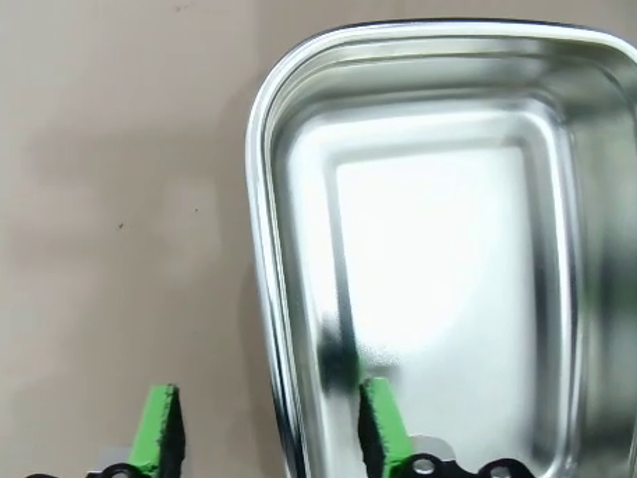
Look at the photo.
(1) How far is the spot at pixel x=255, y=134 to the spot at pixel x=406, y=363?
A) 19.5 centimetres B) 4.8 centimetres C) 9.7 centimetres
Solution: C
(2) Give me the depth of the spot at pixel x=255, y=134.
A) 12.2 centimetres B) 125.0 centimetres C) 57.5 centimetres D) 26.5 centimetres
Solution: A
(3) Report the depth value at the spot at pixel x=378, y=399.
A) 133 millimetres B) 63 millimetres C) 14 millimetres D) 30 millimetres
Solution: A
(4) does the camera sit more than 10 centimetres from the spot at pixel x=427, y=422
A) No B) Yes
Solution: B
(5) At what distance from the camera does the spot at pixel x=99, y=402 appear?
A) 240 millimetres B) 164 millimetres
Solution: B
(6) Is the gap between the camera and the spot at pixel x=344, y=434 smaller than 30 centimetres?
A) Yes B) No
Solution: A
